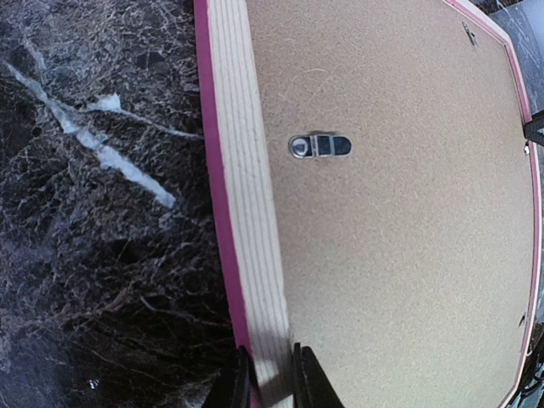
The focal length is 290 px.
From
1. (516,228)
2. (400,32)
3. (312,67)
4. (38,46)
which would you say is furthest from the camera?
(516,228)

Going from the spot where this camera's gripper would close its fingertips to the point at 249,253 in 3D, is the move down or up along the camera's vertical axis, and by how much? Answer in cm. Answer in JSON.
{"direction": "up", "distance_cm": 4.0}

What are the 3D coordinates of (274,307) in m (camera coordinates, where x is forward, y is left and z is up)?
(0.085, -0.003, -0.031)

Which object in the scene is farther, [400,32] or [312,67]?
[400,32]

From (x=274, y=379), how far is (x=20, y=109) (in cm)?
12.5

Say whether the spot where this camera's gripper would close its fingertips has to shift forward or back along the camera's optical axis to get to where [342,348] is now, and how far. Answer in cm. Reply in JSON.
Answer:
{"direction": "forward", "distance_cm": 1.9}

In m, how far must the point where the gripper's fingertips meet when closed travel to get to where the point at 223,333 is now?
0.021

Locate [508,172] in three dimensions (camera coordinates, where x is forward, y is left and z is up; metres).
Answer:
(0.180, -0.201, 0.026)

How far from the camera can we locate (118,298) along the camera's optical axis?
0.086 meters

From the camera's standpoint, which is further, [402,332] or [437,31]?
[437,31]

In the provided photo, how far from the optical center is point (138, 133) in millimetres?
90

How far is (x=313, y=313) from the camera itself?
0.106m

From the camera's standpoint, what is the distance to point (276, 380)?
0.083 m

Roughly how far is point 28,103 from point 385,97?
149mm

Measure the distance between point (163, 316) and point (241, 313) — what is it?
29mm

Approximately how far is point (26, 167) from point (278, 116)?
0.300ft

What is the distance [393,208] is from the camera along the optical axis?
0.405 ft

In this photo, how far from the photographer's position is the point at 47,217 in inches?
3.03

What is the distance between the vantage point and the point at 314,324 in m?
0.106

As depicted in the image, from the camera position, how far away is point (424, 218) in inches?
5.17

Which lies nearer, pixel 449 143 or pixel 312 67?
pixel 312 67

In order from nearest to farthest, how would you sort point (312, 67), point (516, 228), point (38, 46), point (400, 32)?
point (38, 46) < point (312, 67) < point (400, 32) < point (516, 228)

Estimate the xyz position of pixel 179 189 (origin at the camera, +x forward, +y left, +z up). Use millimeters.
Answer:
(95, 28, 5)

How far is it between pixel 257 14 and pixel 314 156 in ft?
0.210

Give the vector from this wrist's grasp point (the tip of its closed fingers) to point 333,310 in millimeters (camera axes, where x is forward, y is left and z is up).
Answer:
(17, -25, 12)

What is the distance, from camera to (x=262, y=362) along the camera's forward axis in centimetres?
8.2

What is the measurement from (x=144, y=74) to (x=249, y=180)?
0.054m
